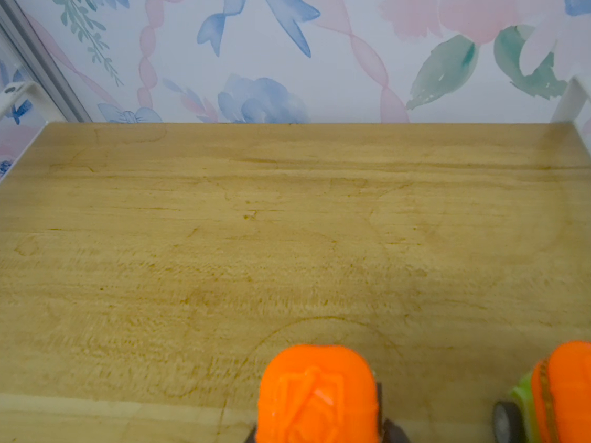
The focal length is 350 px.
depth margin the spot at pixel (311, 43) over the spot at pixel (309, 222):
25.3 centimeters.
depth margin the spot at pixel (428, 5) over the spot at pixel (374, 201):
17.0 centimeters.
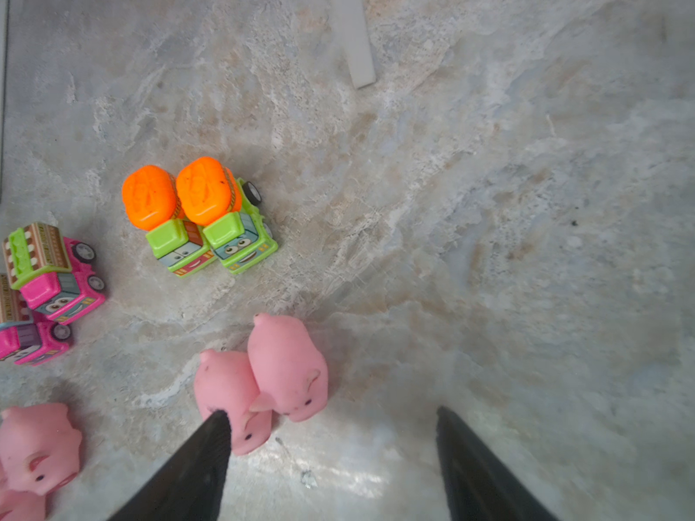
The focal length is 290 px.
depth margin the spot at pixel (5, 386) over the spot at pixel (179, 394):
2.4 centimeters.
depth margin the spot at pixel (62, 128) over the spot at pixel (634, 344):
7.7 centimeters.
